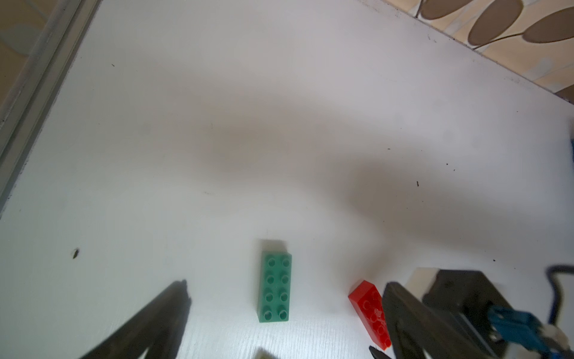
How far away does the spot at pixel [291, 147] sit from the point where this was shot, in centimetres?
about 26.6 centimetres

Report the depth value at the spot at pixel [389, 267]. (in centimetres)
about 27.7 centimetres

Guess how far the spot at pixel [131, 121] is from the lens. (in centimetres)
about 22.1 centimetres

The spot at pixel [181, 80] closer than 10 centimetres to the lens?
no

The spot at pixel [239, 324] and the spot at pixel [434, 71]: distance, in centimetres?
about 48.7 centimetres

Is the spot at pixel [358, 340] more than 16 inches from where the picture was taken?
no

